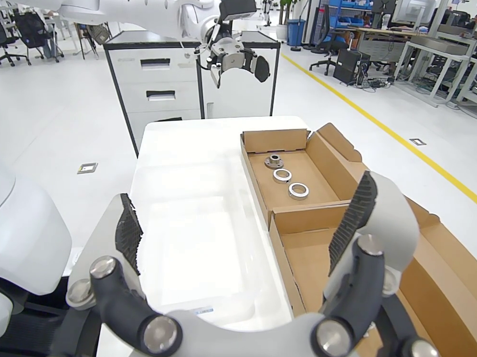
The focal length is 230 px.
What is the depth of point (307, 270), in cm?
42.0
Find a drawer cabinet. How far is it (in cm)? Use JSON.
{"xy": [162, 80], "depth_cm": 103.7}
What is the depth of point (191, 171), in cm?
62.9
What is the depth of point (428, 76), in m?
3.779
